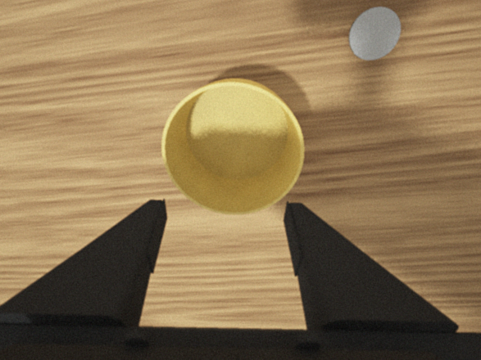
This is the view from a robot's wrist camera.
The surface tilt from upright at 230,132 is 90°.
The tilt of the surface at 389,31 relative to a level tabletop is 0°.
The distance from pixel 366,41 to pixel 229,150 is 8 centimetres.
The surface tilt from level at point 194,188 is 87°.
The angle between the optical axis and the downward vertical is 28°.
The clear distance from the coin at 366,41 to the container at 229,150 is 4 centimetres.
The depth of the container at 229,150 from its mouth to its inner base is 3 centimetres.
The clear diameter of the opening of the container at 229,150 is 6 centimetres.
